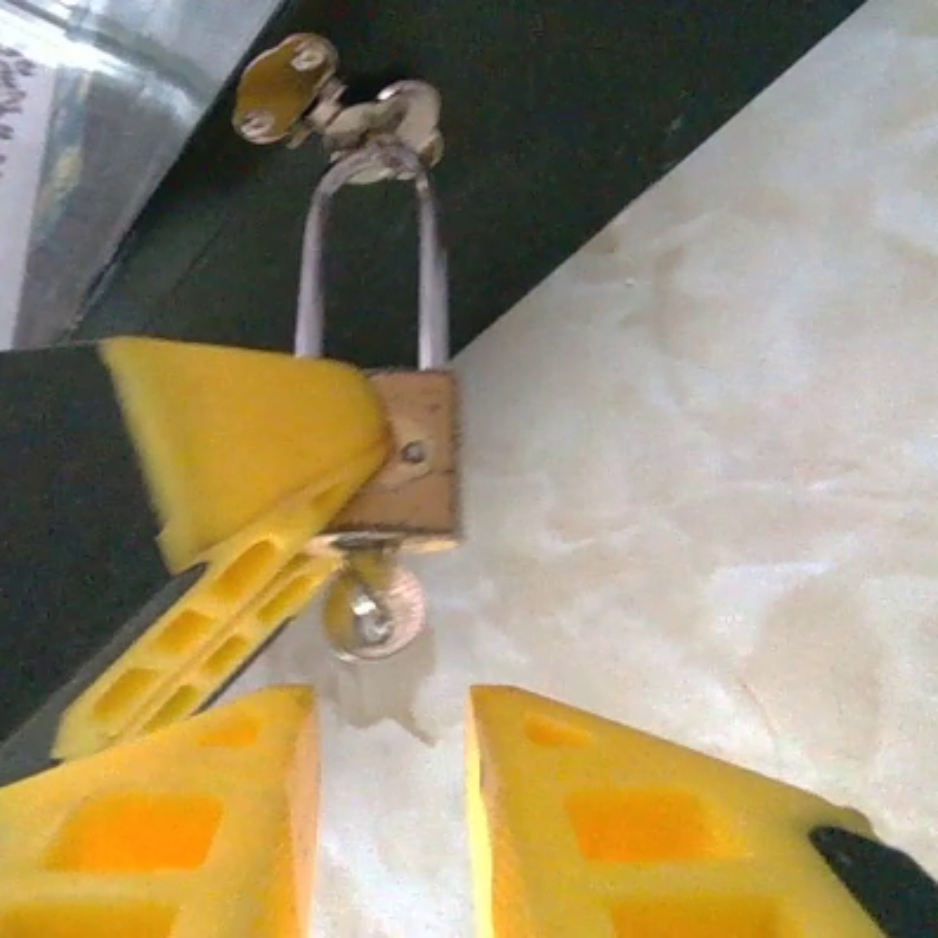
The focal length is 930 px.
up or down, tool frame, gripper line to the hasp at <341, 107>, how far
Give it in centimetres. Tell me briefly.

The hasp at <341, 107> is 4.6 centimetres up.

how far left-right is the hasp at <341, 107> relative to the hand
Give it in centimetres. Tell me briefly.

My estimate is 0.8 centimetres to the left.

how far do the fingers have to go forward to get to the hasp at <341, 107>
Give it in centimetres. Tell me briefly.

9.3 centimetres more.

